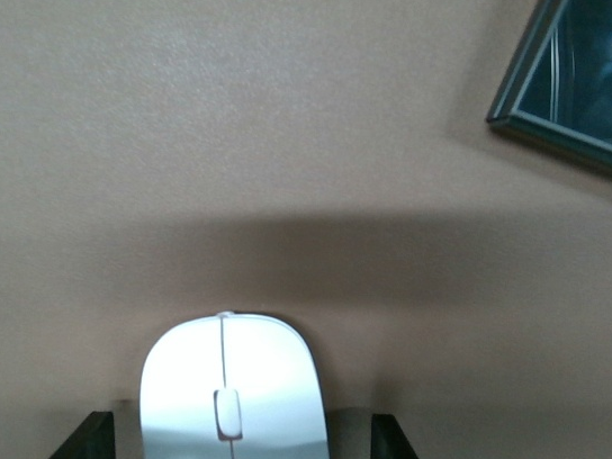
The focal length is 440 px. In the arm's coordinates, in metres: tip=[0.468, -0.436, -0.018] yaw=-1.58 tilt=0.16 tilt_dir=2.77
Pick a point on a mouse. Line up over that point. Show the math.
Mouse: at (234, 414)
Spot straight below the gripper: (243, 423)
Error right in the image ≈ 0.001 m
Error up in the image ≈ 0.020 m
Image right, in the arm's axes = (cos(yaw), sin(yaw)) = (cos(-1.58), sin(-1.58)) = (-0.009, -1.000)
Image up, in the arm's axes = (-sin(yaw), cos(yaw)) = (1.000, -0.009)
Move = error right * image right + error up * image up = 0.001 * (-0.009, -1.000) + 0.020 * (1.000, -0.009) = (0.020, -0.001) m
New position = tip + move = (0.468, -0.436) + (0.020, -0.001) = (0.488, -0.437) m
Length of the move = sqrt(0.020^2 + (-0.001)^2) = 0.02002 m
Lined up before moving (within 0.02 m)? 0.02002 >= 0.02, so no
